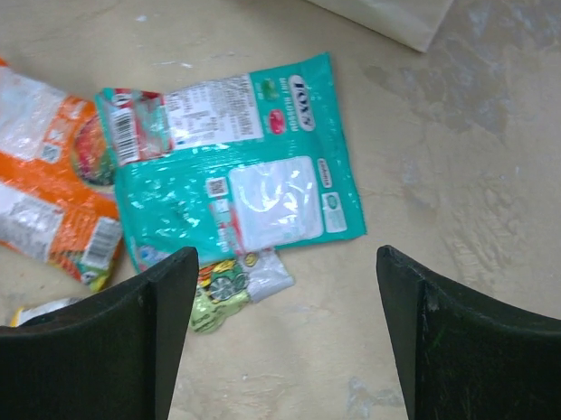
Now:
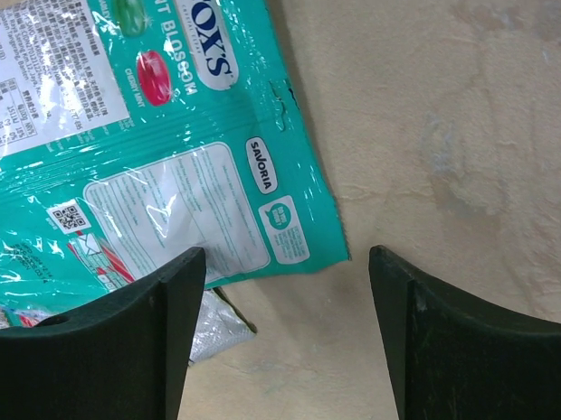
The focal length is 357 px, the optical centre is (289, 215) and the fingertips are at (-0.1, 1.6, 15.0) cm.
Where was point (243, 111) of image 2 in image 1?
[317, 144]
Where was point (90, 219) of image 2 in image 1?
[228, 189]
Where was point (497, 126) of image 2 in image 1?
[433, 163]
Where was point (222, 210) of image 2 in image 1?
[303, 194]
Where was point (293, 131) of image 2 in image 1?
[341, 158]
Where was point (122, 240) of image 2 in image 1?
[243, 205]
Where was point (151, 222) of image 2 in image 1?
[261, 196]
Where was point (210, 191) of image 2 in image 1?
[298, 182]
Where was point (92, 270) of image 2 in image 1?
[217, 224]
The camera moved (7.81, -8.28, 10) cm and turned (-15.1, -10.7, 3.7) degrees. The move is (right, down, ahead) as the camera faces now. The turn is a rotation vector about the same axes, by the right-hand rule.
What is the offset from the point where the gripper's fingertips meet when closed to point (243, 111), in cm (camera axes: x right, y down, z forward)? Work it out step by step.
Match in image 1: (317, 144)
Lens distortion: small
Without the rotation = (317, 144) rotated by (15.1, 10.7, -3.7) degrees = (384, 29)
Shift in x = 384 - 243 = 141 px
Pixels from centre = 384 - 289 = 95 px
Depth = (focal length * move right - pixels from centre * move ahead) / shift = (357 * 7.81 - 95 * 10) / 141 = (2788.17 - 950) / 141 = 1838.17 / 141 = 13.0 cm
Right of the camera = (x - centre x) * depth / focal length = (243 - 289) * 13.0 / 357 = -1.7 cm
Down from the camera = (y - centre y) * depth / focal length = (111 - 215) * 13.0 / 357 = -3.8 cm
From the fingertips = (right, down, depth) - fingertips = (-1.7, -3.8, 13.0) - (-0.1, 1.6, 15.0) = (-1.6, -5.4, -2.0) cm
If I closed now, would that point be between the fingertips? no
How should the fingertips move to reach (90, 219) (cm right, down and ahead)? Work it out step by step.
Match in image 1: (228, 189)
Lens distortion: small
Without the rotation = (228, 189) rotated by (15.1, 10.7, -3.7) degrees = (289, 93)
Shift in x = 289 - 90 = 199 px
Pixels from centre = 289 - 289 = 0 px
Depth = (focal length * move right - pixels from centre * move ahead) / shift = (357 * 7.81 - 0 * 10) / 199 = (2788.17 - 0) / 199 = 2788.17 / 199 = 14.0 cm
Right of the camera = (x - centre x) * depth / focal length = (90 - 289) * 14.0 / 357 = -7.8 cm
Down from the camera = (y - centre y) * depth / focal length = (219 - 215) * 14.0 / 357 = 0.2 cm
From the fingertips = (right, down, depth) - fingertips = (-7.8, 0.2, 14.0) - (-0.1, 1.6, 15.0) = (-7.7, -1.4, -1.0) cm
If I closed now, would that point be between the fingertips? no
